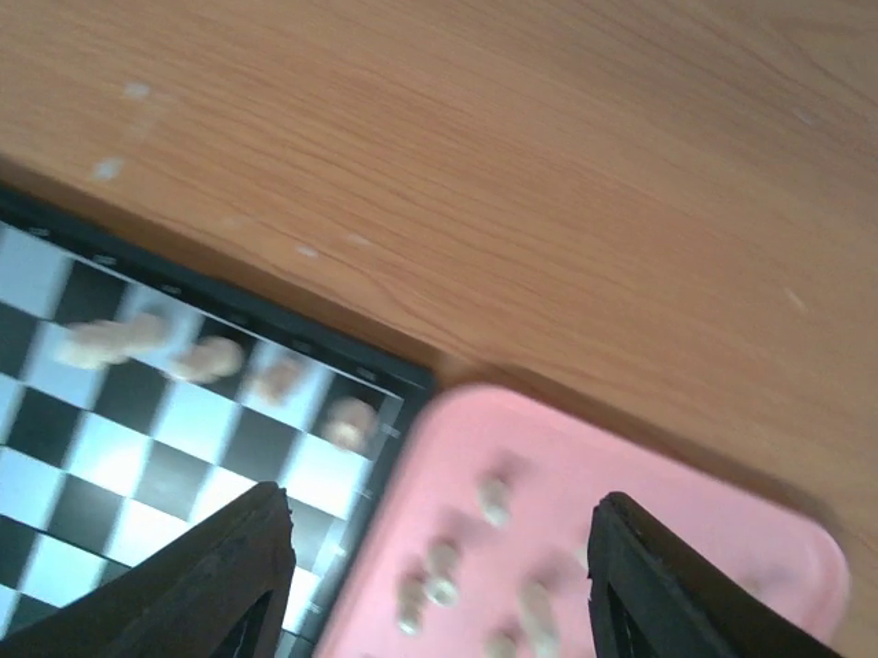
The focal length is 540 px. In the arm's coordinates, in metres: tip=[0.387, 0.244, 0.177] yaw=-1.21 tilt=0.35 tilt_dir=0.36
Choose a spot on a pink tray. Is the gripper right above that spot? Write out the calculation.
Pink tray: at (563, 462)
Where the gripper would land: (447, 366)
Offset right in the image: about 0.056 m
Offset up in the image: about -0.046 m
Image right, in the arm's axes = (cos(yaw), sin(yaw)) = (cos(-1.21), sin(-1.21)) = (0.353, -0.936)
Image up, in the arm's axes = (-sin(yaw), cos(yaw)) = (0.936, 0.353)
Move = offset right * image right + offset up * image up = 0.056 * (0.353, -0.936) + (-0.046) * (0.936, 0.353) = (-0.023, -0.069) m
Target = tip + move = (0.387, 0.244) + (-0.023, -0.069) = (0.364, 0.175) m
Distance to move = sqrt((-0.023)^2 + (-0.069)^2) = 0.073 m
Lined up (within 0.02 m)? 0.073 >= 0.02, so no
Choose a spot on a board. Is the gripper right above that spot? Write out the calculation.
Board: at (120, 455)
Where the gripper would land: (447, 366)
Offset right in the image: about -0.151 m
Offset up in the image: about -0.039 m
Image right, in the arm's axes = (cos(yaw), sin(yaw)) = (cos(-1.21), sin(-1.21)) = (0.353, -0.936)
Image up, in the arm's axes = (-sin(yaw), cos(yaw)) = (0.936, 0.353)
Move = offset right * image right + offset up * image up = -0.151 * (0.353, -0.936) + (-0.039) * (0.936, 0.353) = (-0.090, 0.128) m
Target = tip + move = (0.387, 0.244) + (-0.090, 0.128) = (0.297, 0.372) m
Distance to move = sqrt((-0.090)^2 + 0.128^2) = 0.156 m
Lined up (within 0.02 m)? 0.156 >= 0.02, so no
